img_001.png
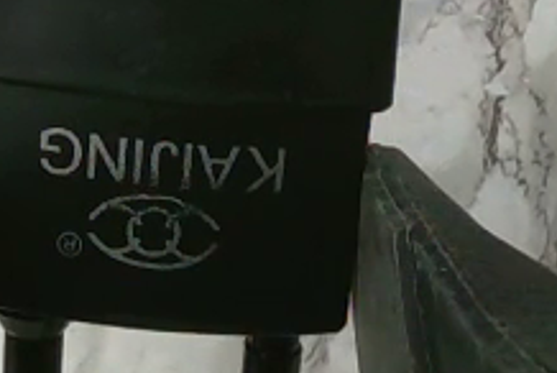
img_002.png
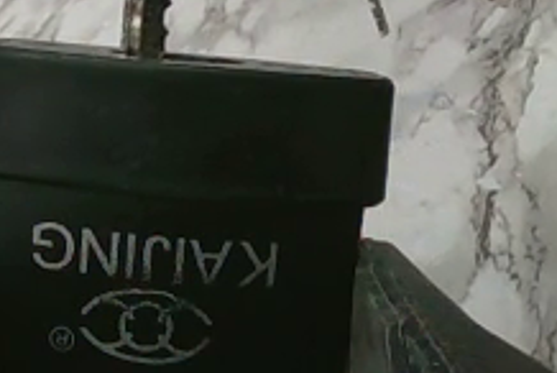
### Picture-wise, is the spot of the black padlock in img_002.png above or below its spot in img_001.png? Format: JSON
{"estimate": "below"}

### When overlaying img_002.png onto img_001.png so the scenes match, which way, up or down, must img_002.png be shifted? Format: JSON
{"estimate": "up"}

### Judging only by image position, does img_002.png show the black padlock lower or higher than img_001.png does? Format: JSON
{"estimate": "lower"}

